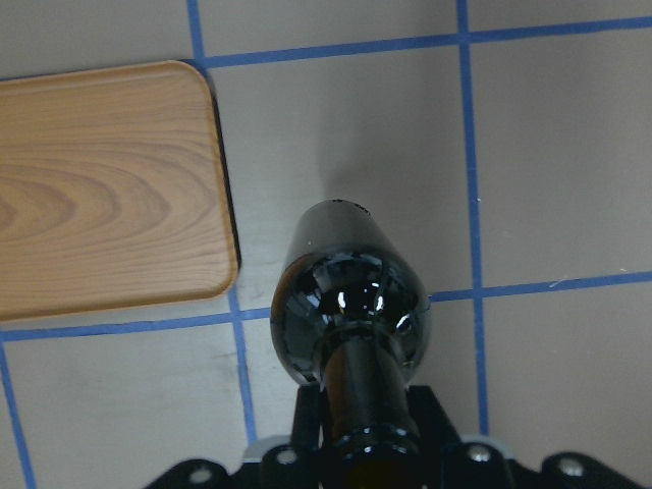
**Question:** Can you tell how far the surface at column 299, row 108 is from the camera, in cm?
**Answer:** 43.8 cm.

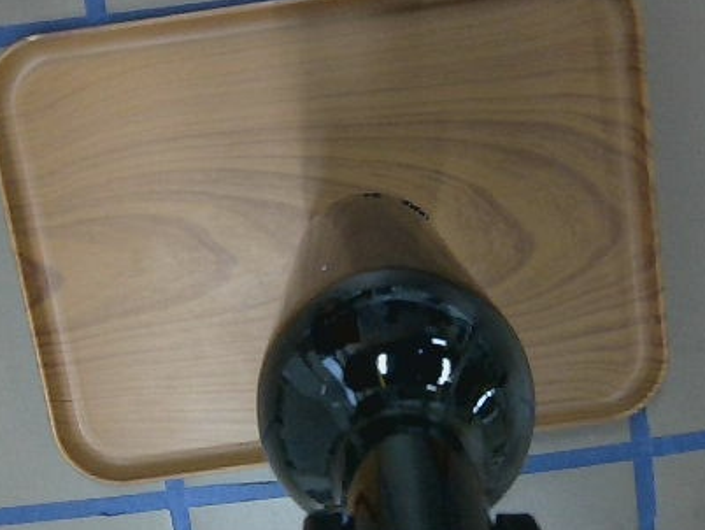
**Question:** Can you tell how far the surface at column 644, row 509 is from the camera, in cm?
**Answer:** 42.5 cm.

